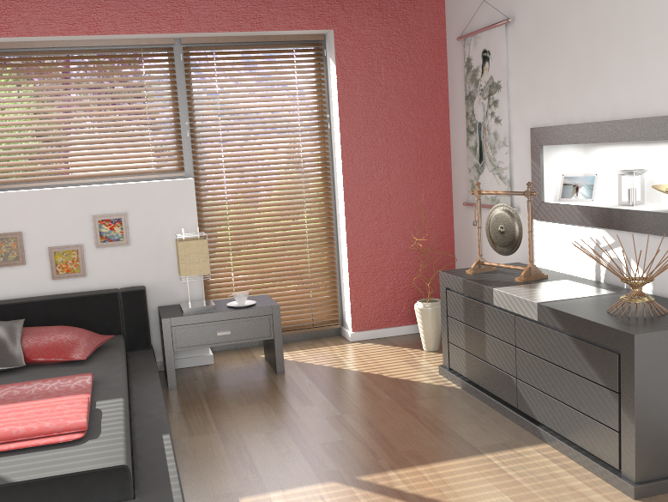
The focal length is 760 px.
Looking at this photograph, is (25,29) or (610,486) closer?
(610,486)

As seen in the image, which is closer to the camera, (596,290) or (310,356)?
(596,290)

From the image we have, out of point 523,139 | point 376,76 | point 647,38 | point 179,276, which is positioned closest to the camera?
point 647,38

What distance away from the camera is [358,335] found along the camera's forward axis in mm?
5276

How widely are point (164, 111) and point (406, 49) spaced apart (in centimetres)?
167

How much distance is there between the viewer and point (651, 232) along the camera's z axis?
3.37m

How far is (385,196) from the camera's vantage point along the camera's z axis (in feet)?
17.2

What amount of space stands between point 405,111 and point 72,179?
7.37ft

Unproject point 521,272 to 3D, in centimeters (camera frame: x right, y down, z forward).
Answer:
(101, 12, 410)

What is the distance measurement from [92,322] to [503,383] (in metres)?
2.43

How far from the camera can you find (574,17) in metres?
3.81

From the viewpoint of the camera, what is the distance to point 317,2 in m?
4.97

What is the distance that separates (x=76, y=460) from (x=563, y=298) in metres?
2.12

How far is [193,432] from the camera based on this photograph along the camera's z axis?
3.70m

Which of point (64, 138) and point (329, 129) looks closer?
point (64, 138)

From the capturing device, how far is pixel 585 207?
3832 mm

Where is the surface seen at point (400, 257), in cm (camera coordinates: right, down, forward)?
(46, 4, 532)

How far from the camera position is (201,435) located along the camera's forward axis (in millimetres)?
3650

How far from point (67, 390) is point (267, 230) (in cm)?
214

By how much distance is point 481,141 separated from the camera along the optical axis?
15.9 ft

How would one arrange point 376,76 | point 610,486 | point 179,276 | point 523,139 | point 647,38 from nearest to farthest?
point 610,486 < point 647,38 < point 523,139 < point 179,276 < point 376,76

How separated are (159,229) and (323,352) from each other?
133 cm

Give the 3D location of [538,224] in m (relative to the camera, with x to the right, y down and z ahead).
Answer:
(1.16, -0.15, 4.31)
